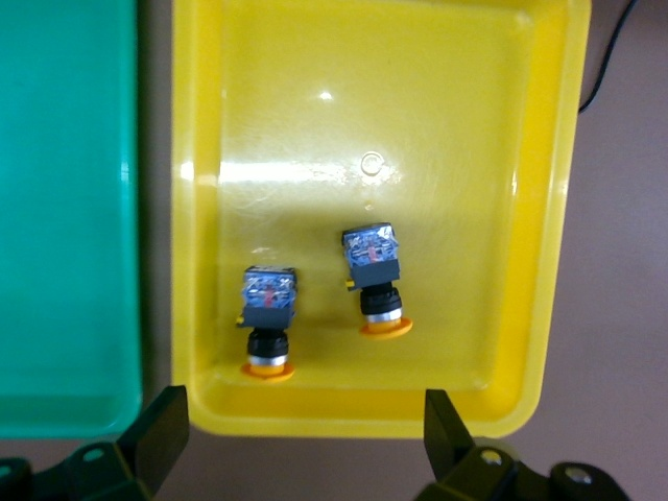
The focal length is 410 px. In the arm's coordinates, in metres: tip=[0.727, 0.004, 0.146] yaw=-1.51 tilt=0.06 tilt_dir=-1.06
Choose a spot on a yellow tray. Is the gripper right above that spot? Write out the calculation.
Yellow tray: pixel (455, 93)
Spot straight below the gripper: (310, 313)
Offset right in the image ≈ 0.107 m
Offset up in the image ≈ 0.161 m
Image right, in the arm's axes = (cos(yaw), sin(yaw)) = (cos(-1.51), sin(-1.51)) = (0.061, -0.998)
Image up, in the arm's axes = (-sin(yaw), cos(yaw)) = (0.998, 0.061)
Move = offset right × image right + offset up × image up = 0.107 × (0.061, -0.998) + 0.161 × (0.998, 0.061) = (0.167, -0.097) m
Goal = tip + move = (0.727, 0.004) + (0.167, -0.097) = (0.894, -0.093) m
Length of the move = √(0.167² + (-0.097)²) = 0.193 m
Lined up (within 0.02 m)? 0.193 ≥ 0.02, so no
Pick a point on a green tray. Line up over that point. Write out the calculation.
Green tray: pixel (70, 378)
Spot straight below the gripper: (310, 313)
Offset right in the image ≈ -0.182 m
Offset up in the image ≈ -0.045 m
Image right, in the arm's axes = (cos(yaw), sin(yaw)) = (cos(-1.51), sin(-1.51)) = (0.061, -0.998)
Image up, in the arm's axes = (-sin(yaw), cos(yaw)) = (0.998, 0.061)
Move = offset right × image right + offset up × image up = -0.182 × (0.061, -0.998) + (-0.045) × (0.998, 0.061) = (-0.056, 0.179) m
Goal = tip + move = (0.727, 0.004) + (-0.056, 0.179) = (0.671, 0.183) m
Length of the move = √((-0.056)² + 0.179²) = 0.188 m
Lined up before the move (within 0.02 m)? 0.188 ≥ 0.02, so no
